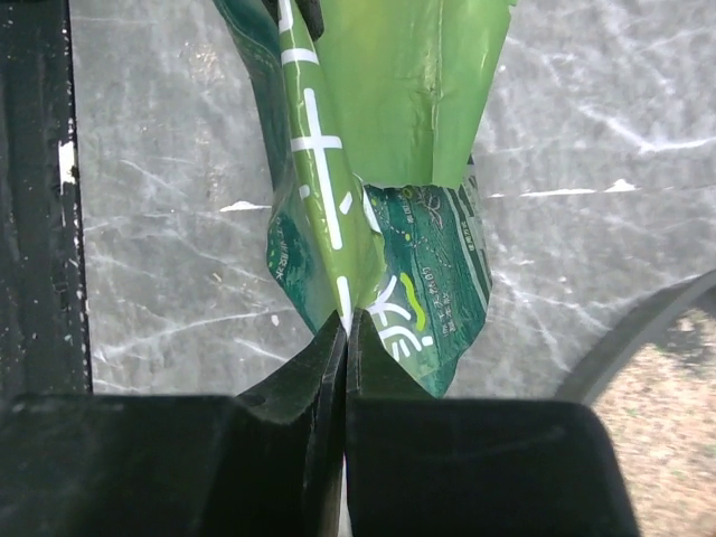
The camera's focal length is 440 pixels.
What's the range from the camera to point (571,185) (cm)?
The depth is 35.1 centimeters.
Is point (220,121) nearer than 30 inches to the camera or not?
yes
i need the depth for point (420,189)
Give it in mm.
That's 190 millimeters.
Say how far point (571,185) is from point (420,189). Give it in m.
The distance is about 0.216 meters.
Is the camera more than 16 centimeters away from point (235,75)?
yes
